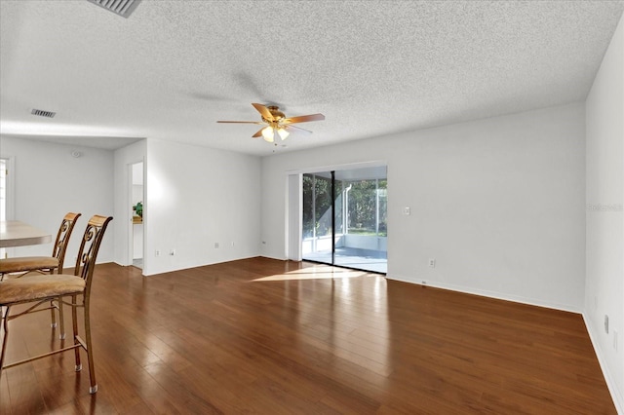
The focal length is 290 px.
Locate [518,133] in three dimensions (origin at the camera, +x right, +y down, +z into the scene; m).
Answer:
(2.72, -0.97, 3.79)

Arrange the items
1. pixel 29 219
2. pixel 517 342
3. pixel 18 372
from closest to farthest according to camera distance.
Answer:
pixel 18 372
pixel 517 342
pixel 29 219

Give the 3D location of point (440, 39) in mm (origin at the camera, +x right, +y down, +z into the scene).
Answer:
(951, -1247, 2129)

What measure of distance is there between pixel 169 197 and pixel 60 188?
89.9 inches

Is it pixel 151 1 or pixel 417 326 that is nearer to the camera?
pixel 151 1

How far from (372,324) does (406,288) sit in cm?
156

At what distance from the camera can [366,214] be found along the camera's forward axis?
19.9 feet

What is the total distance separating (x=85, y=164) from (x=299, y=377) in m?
6.48

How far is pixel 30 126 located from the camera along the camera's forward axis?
4387 mm

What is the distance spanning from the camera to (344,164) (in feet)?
18.4

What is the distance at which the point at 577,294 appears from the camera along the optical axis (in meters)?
3.39

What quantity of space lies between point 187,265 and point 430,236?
4614 millimetres

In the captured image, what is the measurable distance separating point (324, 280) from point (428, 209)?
2075mm

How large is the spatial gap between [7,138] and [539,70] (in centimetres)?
795

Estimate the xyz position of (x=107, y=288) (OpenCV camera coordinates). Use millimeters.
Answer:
(-3087, 1230, 4340)

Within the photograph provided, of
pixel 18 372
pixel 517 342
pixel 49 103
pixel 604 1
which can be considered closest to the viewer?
pixel 604 1

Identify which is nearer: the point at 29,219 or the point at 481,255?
the point at 481,255

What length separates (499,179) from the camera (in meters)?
3.91

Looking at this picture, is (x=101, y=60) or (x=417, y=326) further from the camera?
(x=417, y=326)

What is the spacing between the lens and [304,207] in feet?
22.4

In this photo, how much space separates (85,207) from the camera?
6031mm

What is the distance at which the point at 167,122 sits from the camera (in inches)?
166

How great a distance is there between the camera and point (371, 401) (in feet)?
6.04
